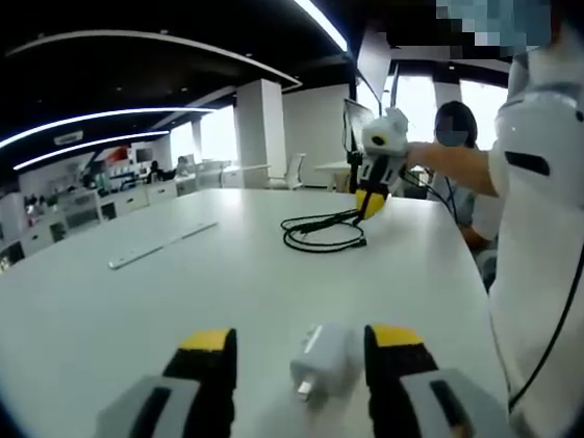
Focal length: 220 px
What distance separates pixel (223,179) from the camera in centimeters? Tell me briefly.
288.8 centimeters, roughly.
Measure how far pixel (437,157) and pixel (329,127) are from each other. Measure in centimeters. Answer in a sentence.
I'd say 454.4 centimeters.
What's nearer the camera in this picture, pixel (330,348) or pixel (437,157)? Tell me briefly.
Going with pixel (330,348).
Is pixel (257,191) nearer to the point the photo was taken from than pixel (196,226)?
no
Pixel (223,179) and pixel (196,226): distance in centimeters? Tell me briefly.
Around 251.5 centimeters, point to point.
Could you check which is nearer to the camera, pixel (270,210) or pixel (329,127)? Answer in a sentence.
Pixel (270,210) is nearer the lens.
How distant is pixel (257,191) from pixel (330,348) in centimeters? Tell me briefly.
Just about 87.2 centimeters.
